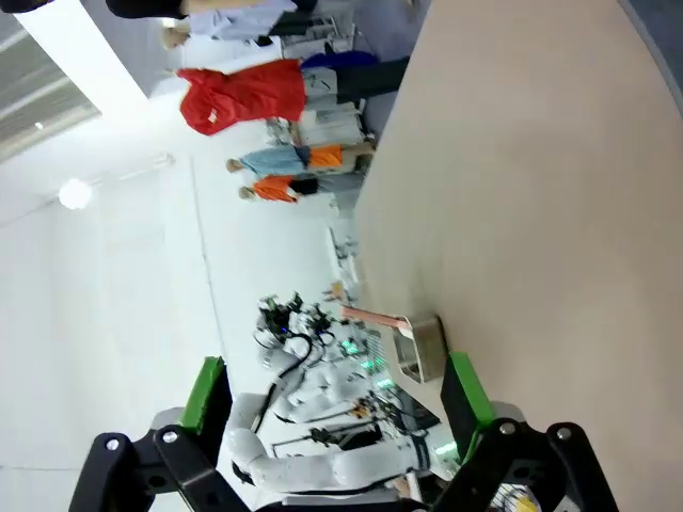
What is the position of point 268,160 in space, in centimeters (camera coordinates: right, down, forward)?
(-82.8, -113.4, 411.7)

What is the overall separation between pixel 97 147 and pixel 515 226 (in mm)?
4256

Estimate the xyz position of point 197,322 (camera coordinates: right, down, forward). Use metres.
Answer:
(-1.726, 0.705, 4.337)

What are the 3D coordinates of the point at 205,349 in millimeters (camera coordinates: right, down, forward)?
(-1634, 1020, 4311)

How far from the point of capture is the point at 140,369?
4031 mm

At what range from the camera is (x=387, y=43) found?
2.887 m

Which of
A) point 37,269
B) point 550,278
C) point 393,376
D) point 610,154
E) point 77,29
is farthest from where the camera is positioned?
point 37,269

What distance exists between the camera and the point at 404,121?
0.607 m

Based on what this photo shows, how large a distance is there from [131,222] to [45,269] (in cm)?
134.9

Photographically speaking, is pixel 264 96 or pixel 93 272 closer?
pixel 264 96

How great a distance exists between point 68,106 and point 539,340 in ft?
13.340

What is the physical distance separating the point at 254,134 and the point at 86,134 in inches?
89.00

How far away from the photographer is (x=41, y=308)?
12.326 feet

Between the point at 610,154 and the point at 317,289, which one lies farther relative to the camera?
the point at 317,289

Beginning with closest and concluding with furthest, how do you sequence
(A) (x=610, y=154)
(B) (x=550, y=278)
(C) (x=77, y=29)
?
(A) (x=610, y=154), (B) (x=550, y=278), (C) (x=77, y=29)

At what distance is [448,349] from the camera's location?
0.637m

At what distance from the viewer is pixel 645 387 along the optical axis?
0.206 meters

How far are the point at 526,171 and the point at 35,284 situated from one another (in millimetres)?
5321

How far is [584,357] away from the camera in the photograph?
279 millimetres

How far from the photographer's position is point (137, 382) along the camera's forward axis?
3997 mm

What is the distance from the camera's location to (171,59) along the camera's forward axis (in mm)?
3148

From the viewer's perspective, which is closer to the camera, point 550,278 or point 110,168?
point 550,278

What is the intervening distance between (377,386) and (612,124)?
2176 millimetres
